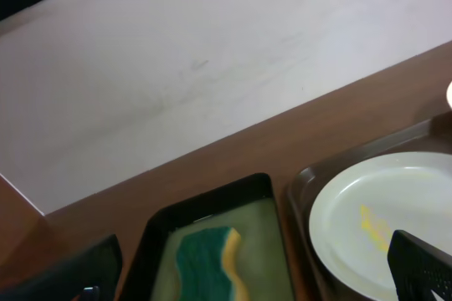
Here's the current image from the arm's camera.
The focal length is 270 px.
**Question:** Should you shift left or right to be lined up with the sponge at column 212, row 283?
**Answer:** I'm going with left.

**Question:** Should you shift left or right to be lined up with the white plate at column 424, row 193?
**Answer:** I'm going with right.

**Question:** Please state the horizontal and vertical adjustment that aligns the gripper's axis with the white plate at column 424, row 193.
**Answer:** You'd move 18 cm right and 10 cm down.

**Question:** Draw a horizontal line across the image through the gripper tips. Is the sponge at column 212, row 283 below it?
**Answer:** Yes.

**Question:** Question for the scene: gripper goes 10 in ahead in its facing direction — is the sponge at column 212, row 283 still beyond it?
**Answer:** No.

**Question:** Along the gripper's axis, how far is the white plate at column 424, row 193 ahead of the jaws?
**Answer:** Around 17 cm forward.

